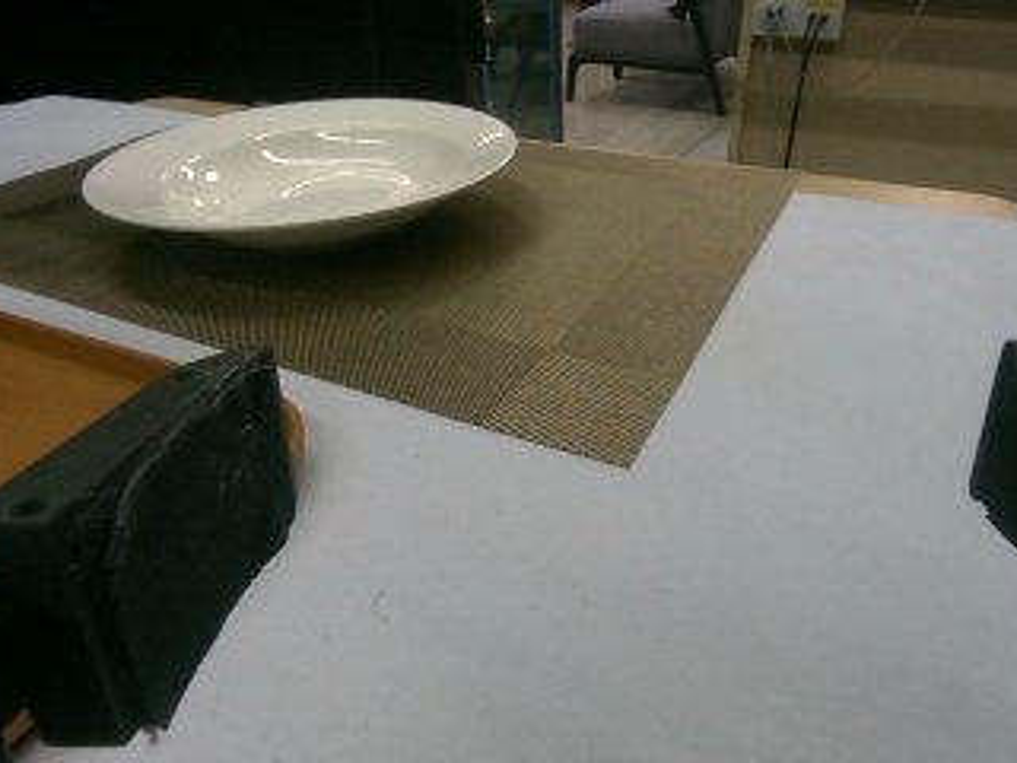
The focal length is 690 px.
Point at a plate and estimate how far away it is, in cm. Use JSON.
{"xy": [300, 157], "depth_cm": 42.1}
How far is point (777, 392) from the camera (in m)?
0.24
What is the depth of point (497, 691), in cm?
15.2
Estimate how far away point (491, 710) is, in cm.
14.8
